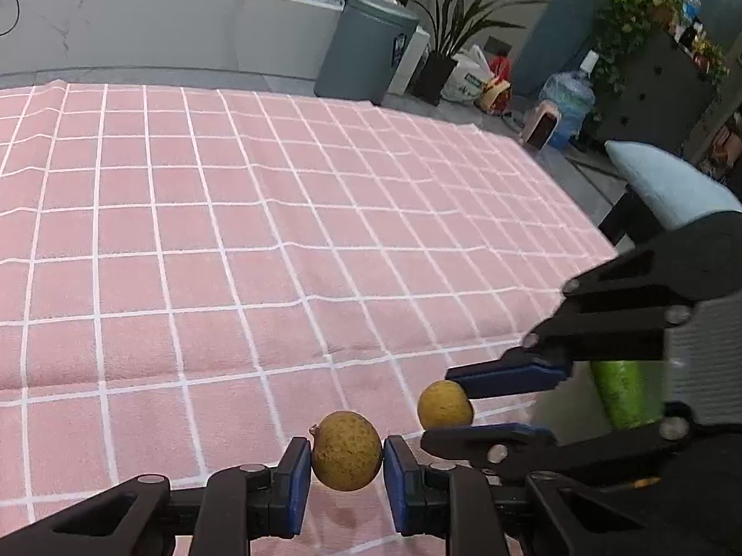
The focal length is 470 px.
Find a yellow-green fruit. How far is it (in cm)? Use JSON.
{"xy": [348, 442], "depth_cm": 14.6}
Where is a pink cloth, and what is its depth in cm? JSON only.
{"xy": [97, 287], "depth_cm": 22.3}
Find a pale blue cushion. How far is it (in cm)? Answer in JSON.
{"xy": [679, 194], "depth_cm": 53.8}
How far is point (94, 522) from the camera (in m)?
0.08
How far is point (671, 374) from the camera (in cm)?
10.3
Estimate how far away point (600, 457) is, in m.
0.11
